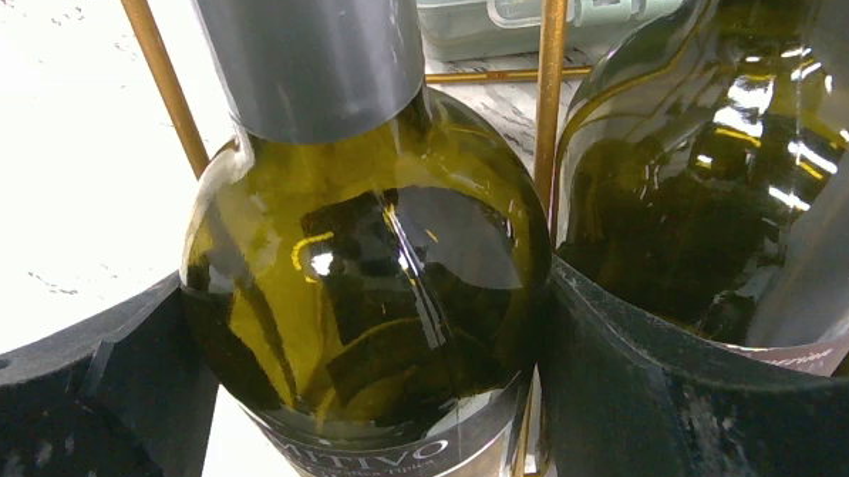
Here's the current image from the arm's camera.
Which way is the wine bottle seen at [363, 259] from the fingertips, left or right, and how far? Left 0.002 meters
Which way is the wine rack seen at [561, 17] from the fingertips, left or right, and how far? Right 0.036 meters
How far must I push the gripper forward so the fingertips line up with the wine rack seen at [561, 17]? Around 0.016 meters
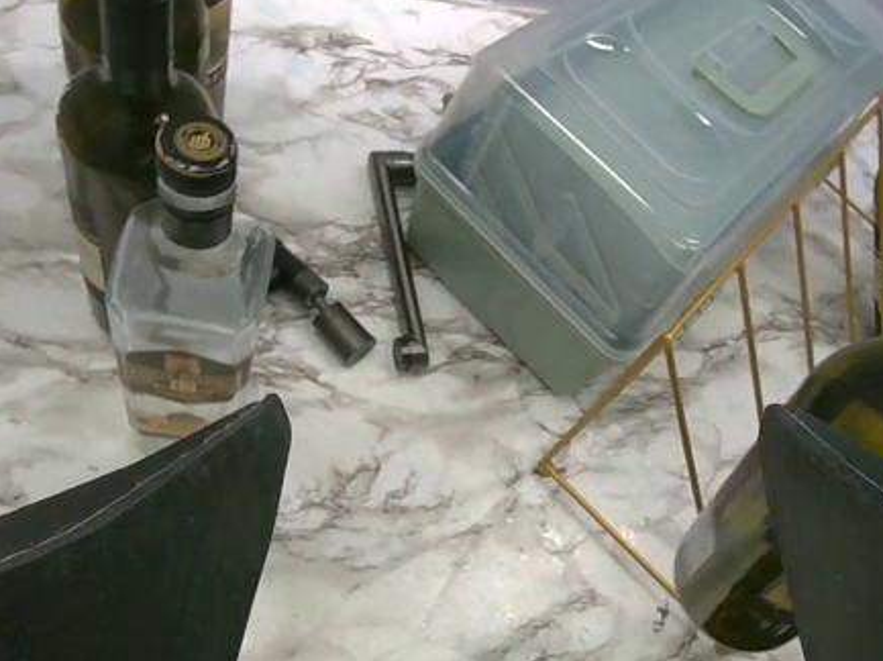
Which way is the held bottle seen at [881, 421] from the fingertips, left or right, and how far? Right 0.116 meters
How far must I push the gripper forward so the fingertips line up with the held bottle seen at [881, 421]? Around 0.066 meters
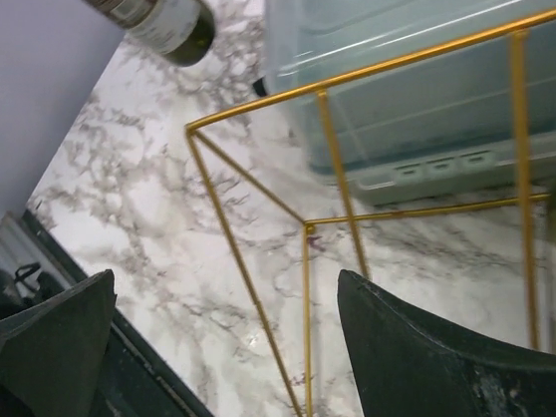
Which way is the gold bars seen at [315, 226] from the fingertips, left or right, and how far? Right 0.085 meters
How far must I push the gripper forward so the fingertips line up with the gold bars seen at [315, 226]? Around 0.182 meters
